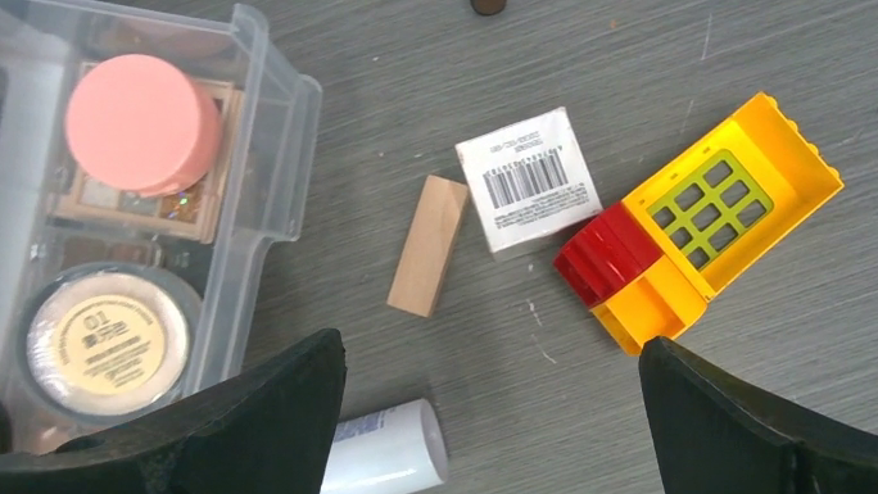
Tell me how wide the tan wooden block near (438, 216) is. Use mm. 25
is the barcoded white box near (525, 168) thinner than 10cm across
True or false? true
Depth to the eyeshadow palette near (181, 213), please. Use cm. 23.8
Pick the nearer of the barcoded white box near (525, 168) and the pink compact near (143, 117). pink compact
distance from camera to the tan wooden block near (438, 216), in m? 0.301
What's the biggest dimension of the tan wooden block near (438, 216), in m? 0.074
